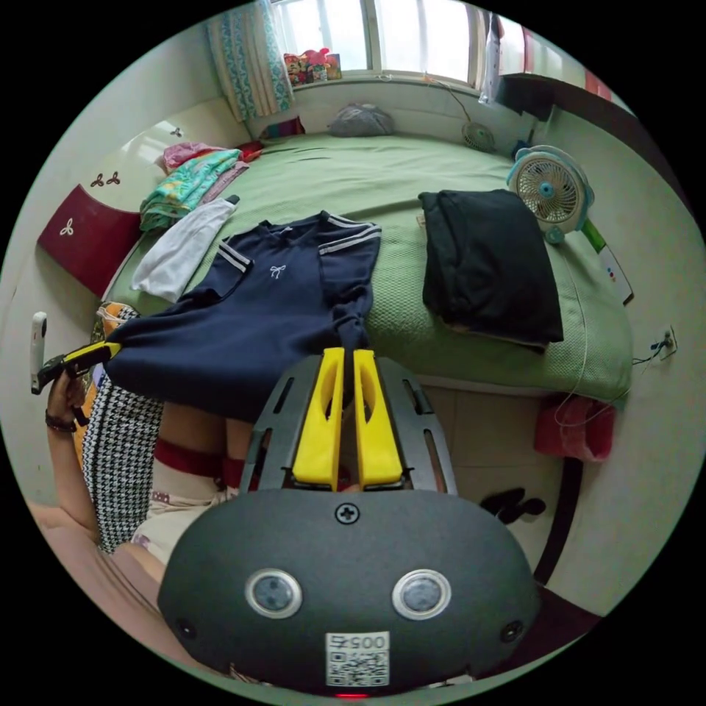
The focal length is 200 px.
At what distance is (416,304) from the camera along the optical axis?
1.139 ft

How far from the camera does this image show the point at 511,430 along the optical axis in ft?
2.17

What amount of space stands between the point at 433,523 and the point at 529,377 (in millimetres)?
440

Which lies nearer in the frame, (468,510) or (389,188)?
(468,510)

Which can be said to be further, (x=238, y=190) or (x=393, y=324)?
(x=238, y=190)

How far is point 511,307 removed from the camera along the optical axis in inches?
9.39

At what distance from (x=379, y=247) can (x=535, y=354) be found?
0.39 meters

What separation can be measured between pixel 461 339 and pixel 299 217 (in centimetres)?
50.9

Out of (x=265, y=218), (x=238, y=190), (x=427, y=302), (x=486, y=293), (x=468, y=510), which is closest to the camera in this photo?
(x=468, y=510)

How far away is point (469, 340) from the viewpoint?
327mm

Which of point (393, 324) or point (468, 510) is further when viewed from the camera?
point (393, 324)

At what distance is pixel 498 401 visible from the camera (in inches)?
28.04

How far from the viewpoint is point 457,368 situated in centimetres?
35.7

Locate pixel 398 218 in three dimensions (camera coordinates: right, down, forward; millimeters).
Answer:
(107, -341, 431)

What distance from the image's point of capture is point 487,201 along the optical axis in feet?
0.95

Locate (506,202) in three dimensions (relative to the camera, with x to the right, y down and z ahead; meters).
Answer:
(0.320, -0.327, 0.285)

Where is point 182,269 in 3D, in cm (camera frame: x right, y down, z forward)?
(-49.5, -25.3, 43.1)

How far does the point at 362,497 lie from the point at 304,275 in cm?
39.9

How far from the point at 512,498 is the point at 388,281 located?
36.70 inches

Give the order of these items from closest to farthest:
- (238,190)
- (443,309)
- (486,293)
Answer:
1. (486,293)
2. (443,309)
3. (238,190)

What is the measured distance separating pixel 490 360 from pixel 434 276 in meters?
0.19

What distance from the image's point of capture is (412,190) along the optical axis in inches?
19.14

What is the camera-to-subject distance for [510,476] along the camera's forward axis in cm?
59.7
